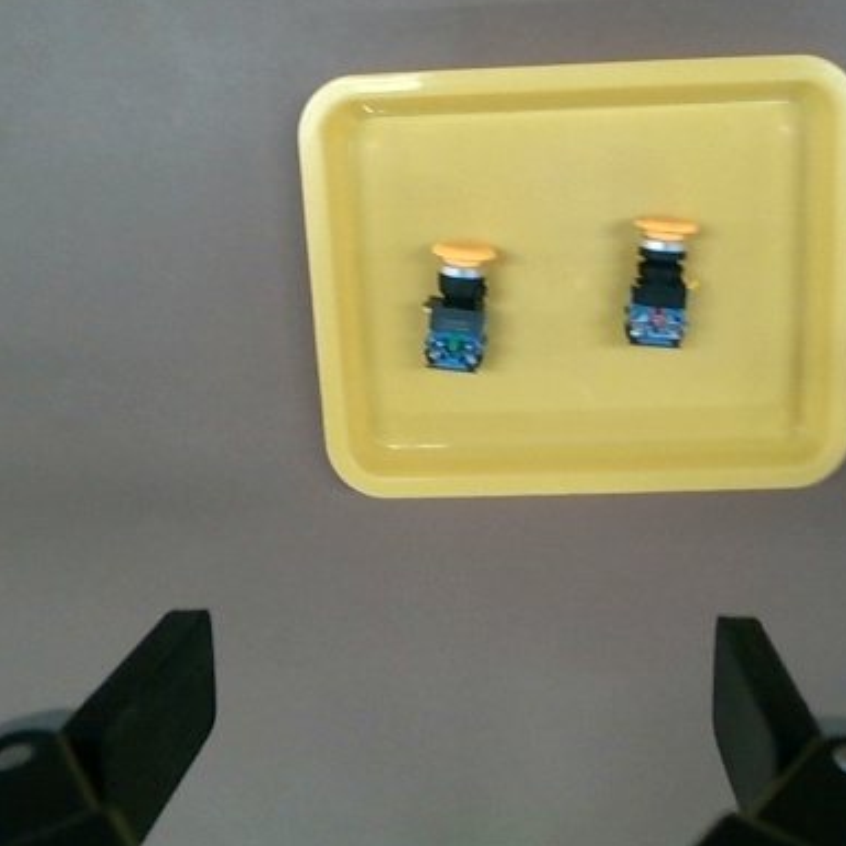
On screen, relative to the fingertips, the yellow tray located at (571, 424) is higher.
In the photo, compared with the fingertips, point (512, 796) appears lower.
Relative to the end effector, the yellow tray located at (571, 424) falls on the right.
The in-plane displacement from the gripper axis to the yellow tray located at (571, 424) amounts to 42 mm to the right and 51 mm down.
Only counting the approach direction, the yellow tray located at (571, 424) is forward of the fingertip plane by 400 mm.
